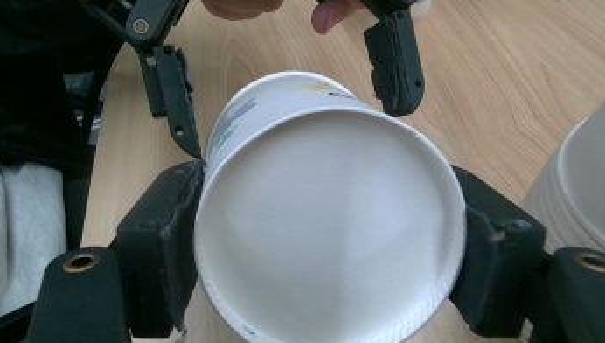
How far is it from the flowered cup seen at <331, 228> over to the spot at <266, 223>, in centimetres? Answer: 1.3 centimetres
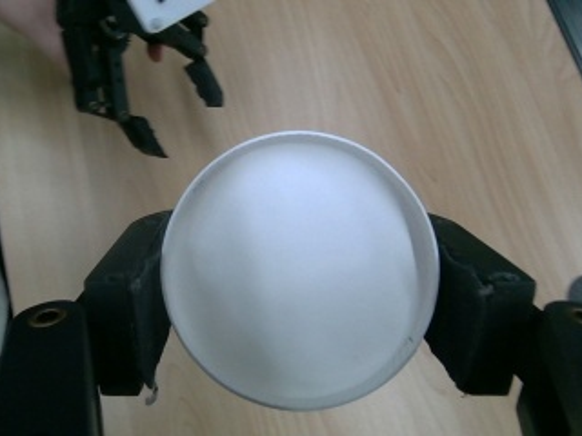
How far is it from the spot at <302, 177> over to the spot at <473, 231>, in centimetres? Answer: 35.2 centimetres
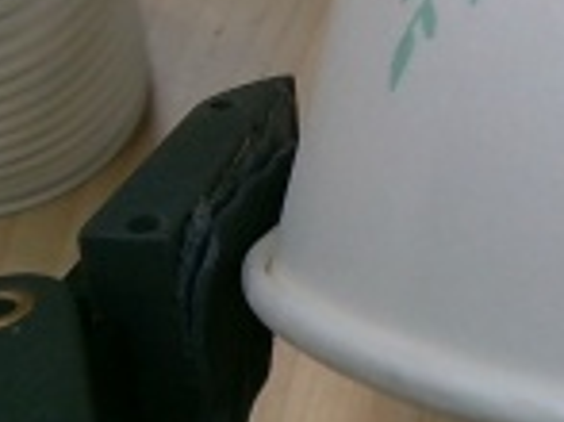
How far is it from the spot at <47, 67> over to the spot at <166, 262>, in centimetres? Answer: 10.4 centimetres
